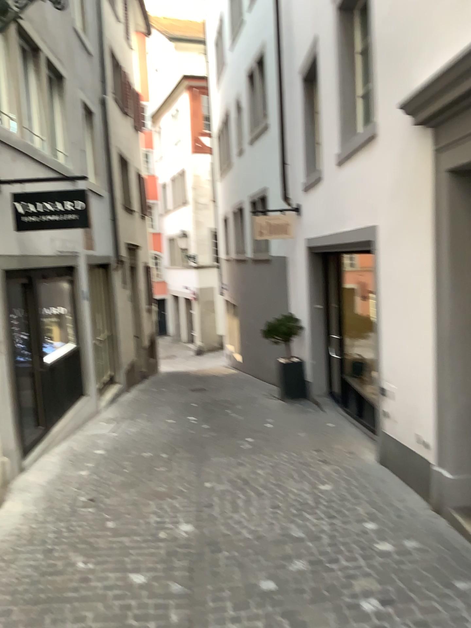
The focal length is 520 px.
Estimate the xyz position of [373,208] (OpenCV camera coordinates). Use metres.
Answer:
(1.21, -0.92, 4.65)

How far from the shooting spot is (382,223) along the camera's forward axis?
4457 mm

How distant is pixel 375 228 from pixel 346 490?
2256mm

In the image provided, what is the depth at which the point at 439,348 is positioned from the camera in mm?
3633

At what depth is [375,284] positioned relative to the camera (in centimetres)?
480

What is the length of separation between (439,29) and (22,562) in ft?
14.1

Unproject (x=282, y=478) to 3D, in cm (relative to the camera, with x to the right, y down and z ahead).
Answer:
(41, 150, 475)

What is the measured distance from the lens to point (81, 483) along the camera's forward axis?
4848 millimetres

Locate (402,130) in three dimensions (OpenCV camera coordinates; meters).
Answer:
(1.27, -1.40, 4.03)

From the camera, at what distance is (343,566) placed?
311 centimetres

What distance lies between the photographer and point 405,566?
3059 millimetres

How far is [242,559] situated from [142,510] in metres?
1.18

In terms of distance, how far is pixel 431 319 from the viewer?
12.2ft

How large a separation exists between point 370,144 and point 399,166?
638 mm

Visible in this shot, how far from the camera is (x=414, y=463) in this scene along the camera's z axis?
14.0 feet

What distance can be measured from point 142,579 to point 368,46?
14.8ft

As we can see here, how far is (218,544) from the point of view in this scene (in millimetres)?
3516

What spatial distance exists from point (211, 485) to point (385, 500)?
59.6 inches
